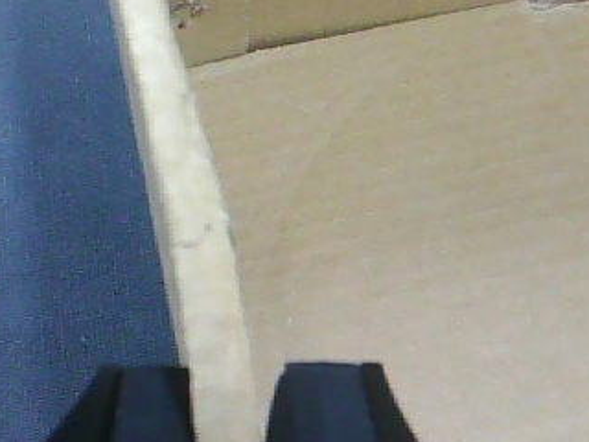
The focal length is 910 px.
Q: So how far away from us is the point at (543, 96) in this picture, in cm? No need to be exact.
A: Roughly 33 cm.
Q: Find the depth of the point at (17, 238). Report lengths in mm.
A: Roughly 430 mm.
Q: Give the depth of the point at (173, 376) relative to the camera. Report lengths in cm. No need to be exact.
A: Roughly 10 cm.
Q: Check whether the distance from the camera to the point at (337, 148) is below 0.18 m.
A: No.
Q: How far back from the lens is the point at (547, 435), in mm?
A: Roughly 282 mm.
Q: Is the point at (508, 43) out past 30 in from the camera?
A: No.
